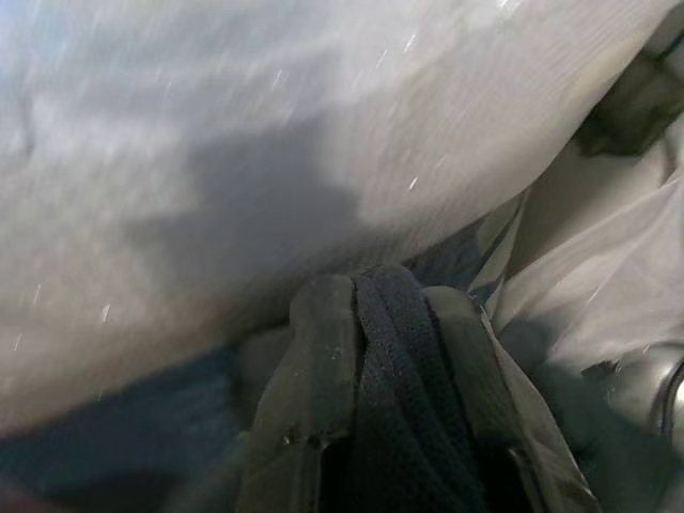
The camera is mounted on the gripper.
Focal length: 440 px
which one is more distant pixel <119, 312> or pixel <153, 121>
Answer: pixel <119, 312>
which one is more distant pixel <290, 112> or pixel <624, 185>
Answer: pixel <624, 185>
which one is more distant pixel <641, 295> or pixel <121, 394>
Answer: pixel <641, 295>
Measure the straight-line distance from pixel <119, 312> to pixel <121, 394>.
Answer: 4.1 inches
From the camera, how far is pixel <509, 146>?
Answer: 10.9 inches
